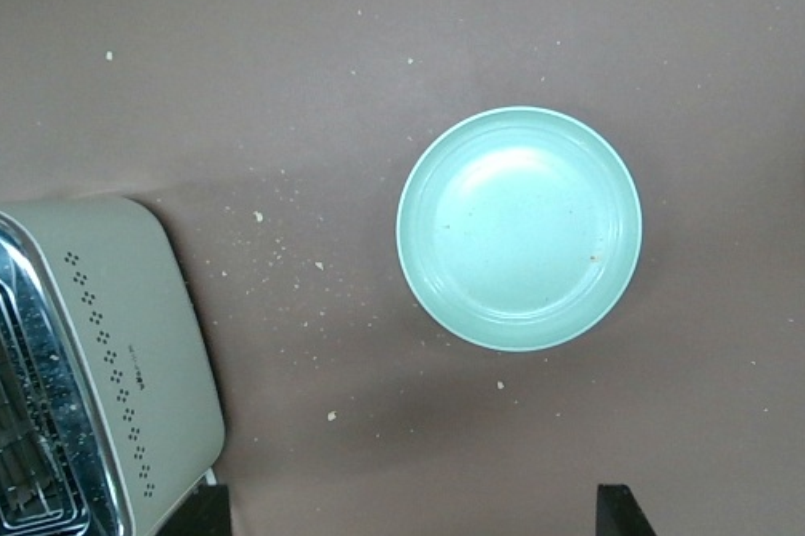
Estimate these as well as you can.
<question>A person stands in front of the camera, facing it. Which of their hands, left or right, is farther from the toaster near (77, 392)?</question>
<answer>Left.</answer>
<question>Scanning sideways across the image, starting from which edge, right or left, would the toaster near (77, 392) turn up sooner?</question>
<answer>Left.</answer>
